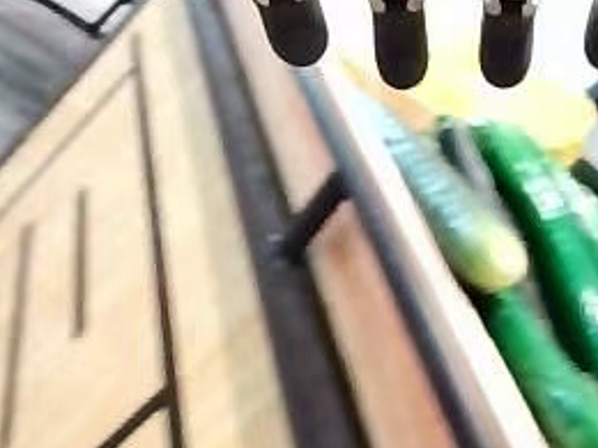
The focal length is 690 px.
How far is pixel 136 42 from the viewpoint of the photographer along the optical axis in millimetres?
860

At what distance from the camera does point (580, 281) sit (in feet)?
1.346

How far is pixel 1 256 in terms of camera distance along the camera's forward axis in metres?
0.909

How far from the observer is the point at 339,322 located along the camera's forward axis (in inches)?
13.50

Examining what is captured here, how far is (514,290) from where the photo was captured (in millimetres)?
345

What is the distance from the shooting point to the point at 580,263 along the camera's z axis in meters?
0.419

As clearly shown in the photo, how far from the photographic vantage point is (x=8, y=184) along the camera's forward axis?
1009mm

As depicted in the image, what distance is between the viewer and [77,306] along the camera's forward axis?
66.1 cm

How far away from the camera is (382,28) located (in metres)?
0.173
